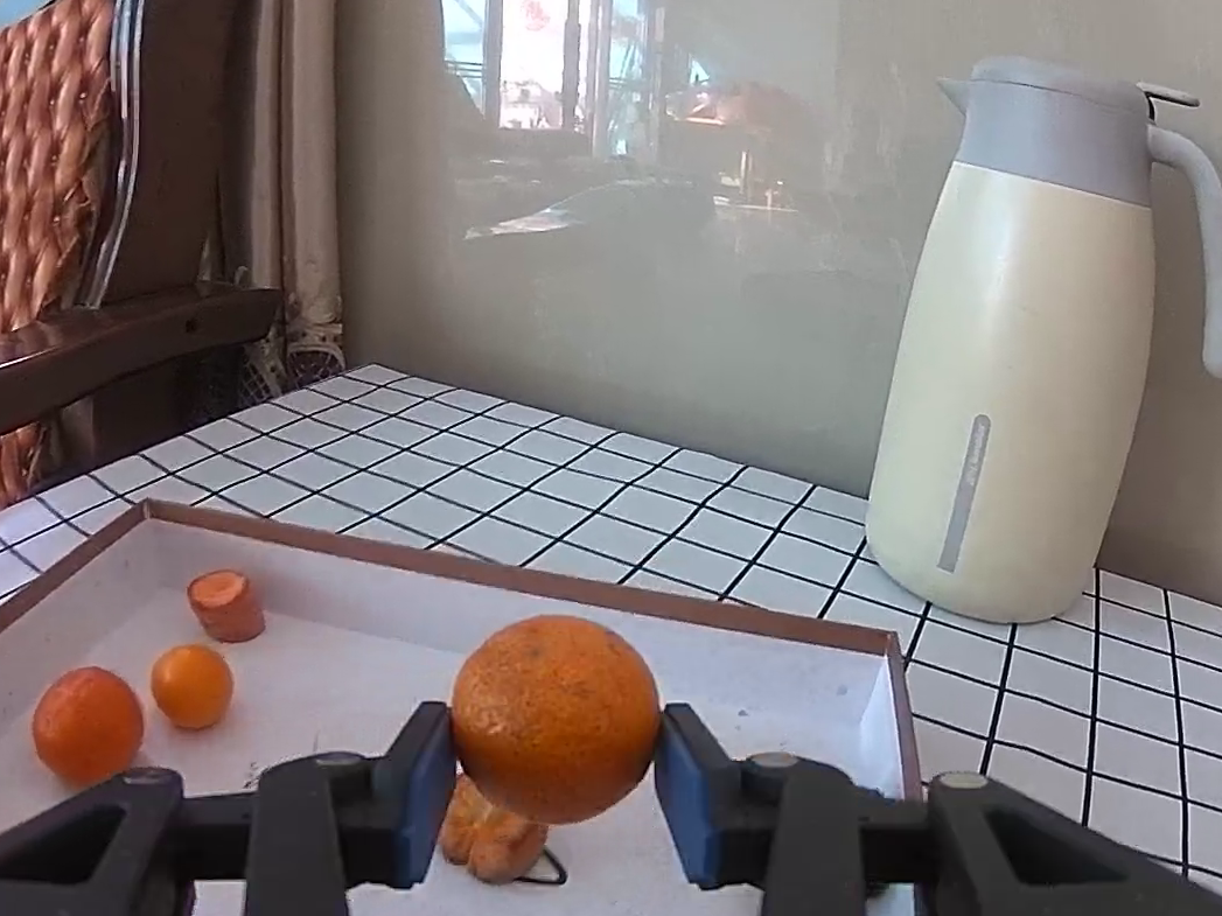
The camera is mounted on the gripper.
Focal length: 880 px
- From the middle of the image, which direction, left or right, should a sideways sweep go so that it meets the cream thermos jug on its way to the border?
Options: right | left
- right
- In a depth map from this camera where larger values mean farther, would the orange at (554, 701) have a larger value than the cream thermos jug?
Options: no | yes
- no
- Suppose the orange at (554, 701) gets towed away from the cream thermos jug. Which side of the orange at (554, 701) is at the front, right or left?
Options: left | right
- left
